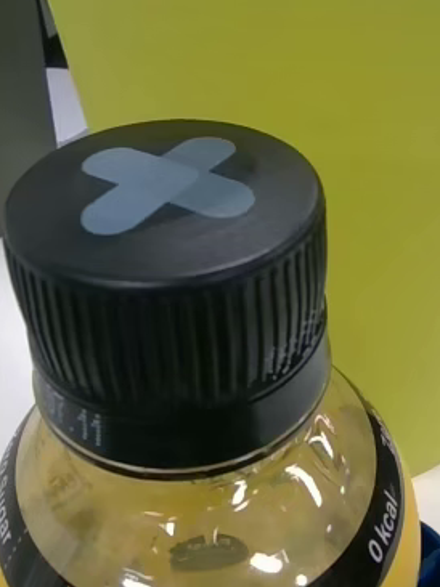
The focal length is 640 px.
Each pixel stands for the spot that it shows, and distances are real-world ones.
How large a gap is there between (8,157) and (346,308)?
0.27m

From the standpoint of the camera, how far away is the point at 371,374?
0.20 metres

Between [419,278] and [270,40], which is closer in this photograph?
[270,40]

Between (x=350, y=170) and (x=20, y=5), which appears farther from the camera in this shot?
(x=20, y=5)

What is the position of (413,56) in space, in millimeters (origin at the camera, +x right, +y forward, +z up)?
(36, 118, 44)

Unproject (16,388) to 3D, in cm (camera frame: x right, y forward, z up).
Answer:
(-10.1, 31.3, -4.8)

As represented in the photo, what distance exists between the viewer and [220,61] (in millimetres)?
129

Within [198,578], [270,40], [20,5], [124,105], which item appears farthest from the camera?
[20,5]

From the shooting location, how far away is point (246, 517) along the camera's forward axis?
0.08m

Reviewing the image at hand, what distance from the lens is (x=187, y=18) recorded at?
12.6cm

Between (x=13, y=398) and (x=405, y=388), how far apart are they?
7.56 inches

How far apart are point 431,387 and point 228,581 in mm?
150

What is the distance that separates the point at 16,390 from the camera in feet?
1.02

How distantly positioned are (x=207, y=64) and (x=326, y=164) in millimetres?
33

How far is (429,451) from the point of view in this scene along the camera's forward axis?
251 millimetres

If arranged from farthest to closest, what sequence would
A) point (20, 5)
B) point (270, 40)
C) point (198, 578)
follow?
point (20, 5) > point (270, 40) > point (198, 578)

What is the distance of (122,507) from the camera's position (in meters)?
0.08

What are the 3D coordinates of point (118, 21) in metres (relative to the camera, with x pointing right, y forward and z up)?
(-0.022, 0.138, 0.059)

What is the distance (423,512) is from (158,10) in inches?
8.35

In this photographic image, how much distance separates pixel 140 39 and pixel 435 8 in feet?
0.20

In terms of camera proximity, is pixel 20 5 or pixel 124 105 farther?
pixel 20 5

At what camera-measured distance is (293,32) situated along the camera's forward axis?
0.12 m

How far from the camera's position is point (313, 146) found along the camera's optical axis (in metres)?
0.14
